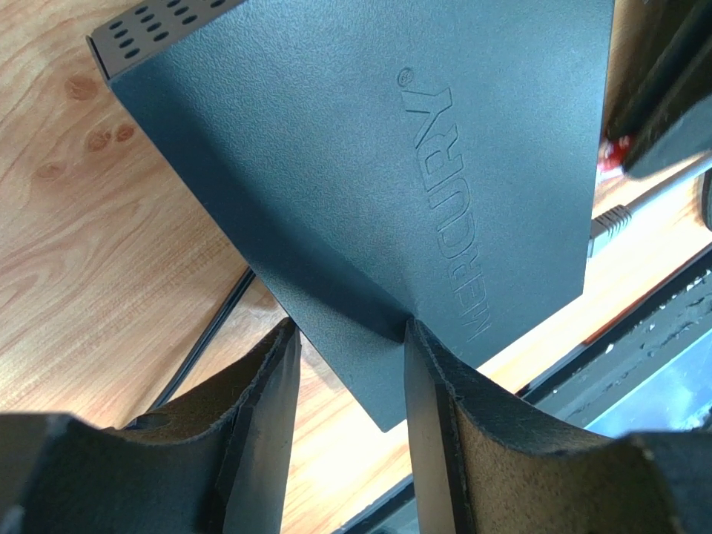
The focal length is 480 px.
Estimate depth: the spot at pixel (x=697, y=195). Report lengths in m. Answer in JSON.
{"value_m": 0.255}
Work out how far the spot at pixel (x=320, y=426) is from the camera's viewpoint. Report lengths in m. Answer in JSON.
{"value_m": 0.212}
Work out how much farther the spot at pixel (x=405, y=313) lies from the camera than the spot at pixel (x=417, y=348) does. Report lengths in m. Answer in JSON.
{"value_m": 0.027}
Is the spot at pixel (x=545, y=358) set back farther from the camera than the spot at pixel (x=44, y=346)? Answer in JSON.
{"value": true}
The spot at pixel (x=320, y=426) to the spot at pixel (x=697, y=195), how far in m? Answer in JSON.
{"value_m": 0.230}
So is the spot at pixel (x=222, y=322) further from the camera than 0.26 m, would you say? Answer in JSON.
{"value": false}
